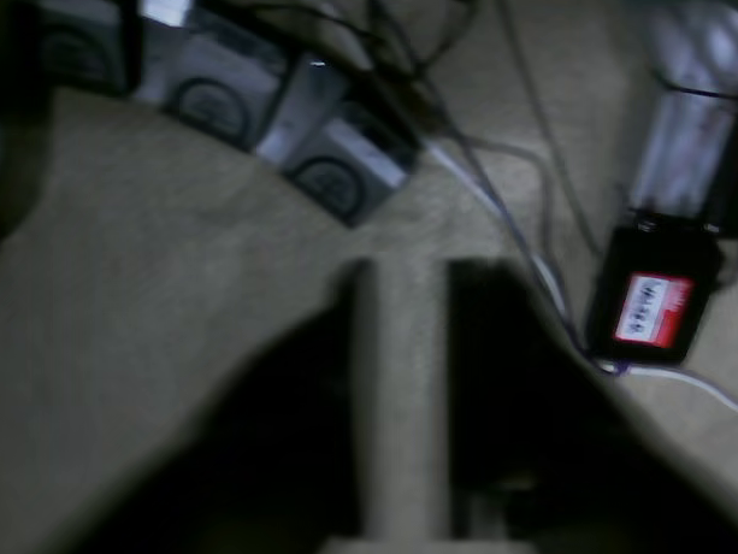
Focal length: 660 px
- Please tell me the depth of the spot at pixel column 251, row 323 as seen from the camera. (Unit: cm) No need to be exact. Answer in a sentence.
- That's 67 cm.
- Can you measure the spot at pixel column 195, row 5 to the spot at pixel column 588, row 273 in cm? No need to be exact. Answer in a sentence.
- I'd say 40 cm.
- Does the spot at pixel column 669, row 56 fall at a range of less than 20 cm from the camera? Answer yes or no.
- No.
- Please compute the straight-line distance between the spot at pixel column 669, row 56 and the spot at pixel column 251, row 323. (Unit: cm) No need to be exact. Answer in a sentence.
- They're about 45 cm apart.
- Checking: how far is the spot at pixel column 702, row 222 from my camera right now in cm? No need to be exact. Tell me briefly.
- 49 cm, roughly.
